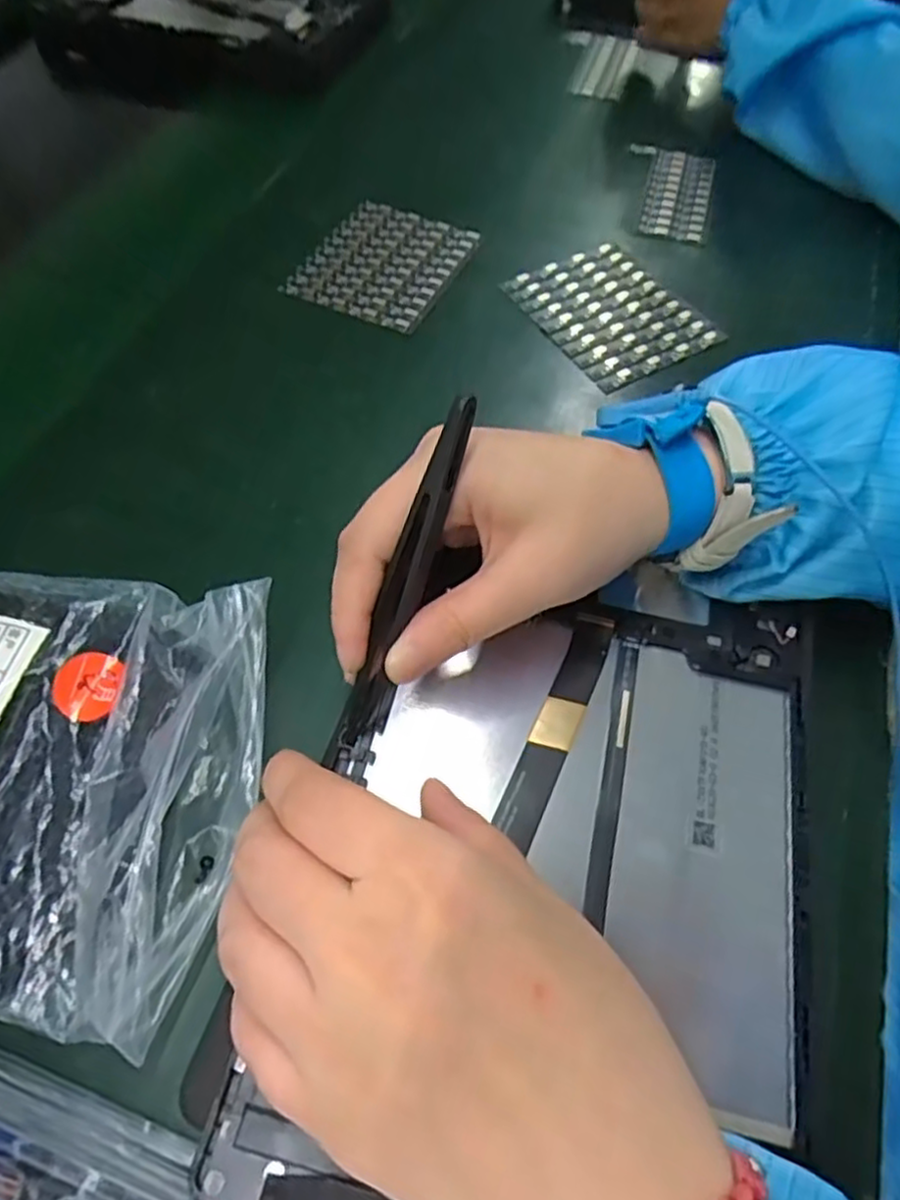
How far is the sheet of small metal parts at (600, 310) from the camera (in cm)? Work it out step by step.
Edge pixels: (502, 286), (723, 339)
Actual size ≈ 12.6 cm
Size in the image = √((723 − 502)² + (339 − 286)²) = 227 px
Focal length ≈ 700 px
Distance from the camera = focal length × actual size / size in the image = 700 × 12.6 / 227 = 38.9 cm
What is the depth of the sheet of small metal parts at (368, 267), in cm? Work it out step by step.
Edge pixels: (280, 289), (479, 235)
Actual size ≈ 11.8 cm
Size in the image = √((479 − 280)² + (289 − 235)²) = 206 px
Distance from the camera = focal length × actual size / size in the image = 700 × 11.8 / 206 = 40.1 cm
